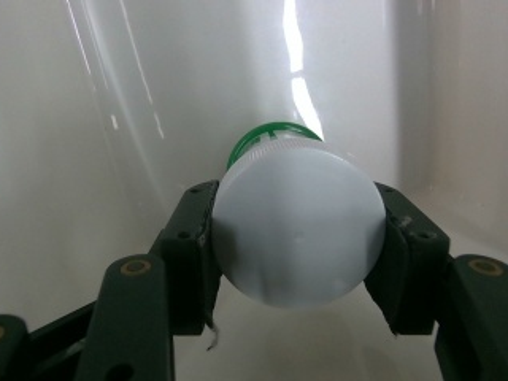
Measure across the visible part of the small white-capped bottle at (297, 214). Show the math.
Real size ≈ 4.1 cm
Edges: (241, 289), (342, 155)
Size in the image = √((342 − 241)² + (289 − 155)²) = 168 px
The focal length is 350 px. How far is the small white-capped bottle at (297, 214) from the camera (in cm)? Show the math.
Distance = focal length × real size ÷ size in the image = 350 × 4.1 ÷ 168 = 8.5 cm
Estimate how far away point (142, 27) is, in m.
0.139
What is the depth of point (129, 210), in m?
0.160
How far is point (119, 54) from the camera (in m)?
0.141
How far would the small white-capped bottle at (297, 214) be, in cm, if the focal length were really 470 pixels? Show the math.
Distance = focal length × real size ÷ size in the image = 470 × 4.1 ÷ 168 = 11.5 cm
